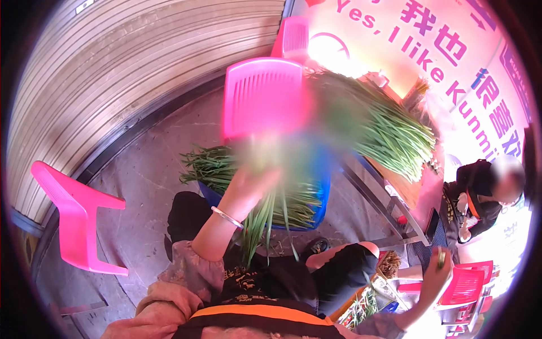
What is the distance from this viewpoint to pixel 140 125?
0.87 m

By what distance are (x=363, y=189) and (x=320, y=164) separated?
9.74 inches

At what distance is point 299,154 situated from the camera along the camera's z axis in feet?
1.99

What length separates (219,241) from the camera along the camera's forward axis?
0.820ft

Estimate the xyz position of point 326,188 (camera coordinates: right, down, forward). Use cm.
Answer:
(19.9, 7.3, 60.0)

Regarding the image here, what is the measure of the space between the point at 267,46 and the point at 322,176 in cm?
115.2

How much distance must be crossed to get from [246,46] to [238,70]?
889 millimetres

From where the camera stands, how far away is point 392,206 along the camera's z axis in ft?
2.10

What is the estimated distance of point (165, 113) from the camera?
0.97 meters

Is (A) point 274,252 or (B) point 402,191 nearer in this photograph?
(B) point 402,191

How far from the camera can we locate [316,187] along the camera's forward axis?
0.62m

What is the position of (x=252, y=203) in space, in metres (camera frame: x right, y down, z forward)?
(-0.029, 0.055, 0.266)

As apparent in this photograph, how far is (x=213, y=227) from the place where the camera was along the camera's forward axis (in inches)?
9.59

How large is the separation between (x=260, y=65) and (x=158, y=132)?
2.807 ft

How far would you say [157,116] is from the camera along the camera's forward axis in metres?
0.93

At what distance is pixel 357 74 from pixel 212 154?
43.27 inches

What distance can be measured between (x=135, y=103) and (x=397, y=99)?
1.60 metres

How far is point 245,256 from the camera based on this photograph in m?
0.41

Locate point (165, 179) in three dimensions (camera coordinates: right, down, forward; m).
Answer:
(-0.611, 0.065, 0.872)
